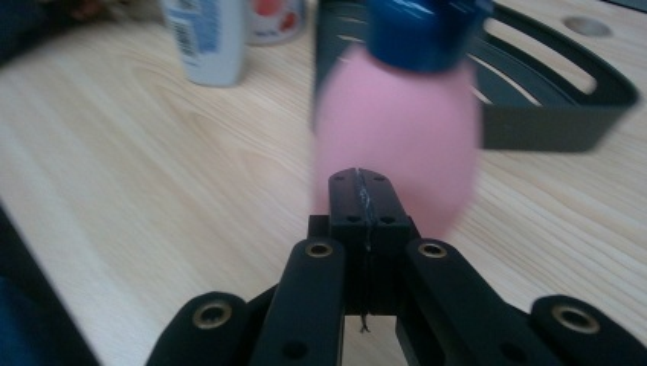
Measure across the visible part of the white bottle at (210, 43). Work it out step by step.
Physical size: about 5.0 cm
Edges: (177, 43), (244, 43)
Size in the image = 244 - 177 = 67 px
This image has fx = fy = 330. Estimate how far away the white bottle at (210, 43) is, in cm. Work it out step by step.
Depth = focal length * physical size / size in the image = 330 * 5.0 / 67 = 24.6 cm
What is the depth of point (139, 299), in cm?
16.5
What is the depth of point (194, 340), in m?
0.052
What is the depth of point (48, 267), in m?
0.173
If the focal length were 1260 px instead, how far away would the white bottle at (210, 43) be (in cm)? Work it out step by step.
Depth = focal length * physical size / size in the image = 1260 * 5.0 / 67 = 94.0 cm
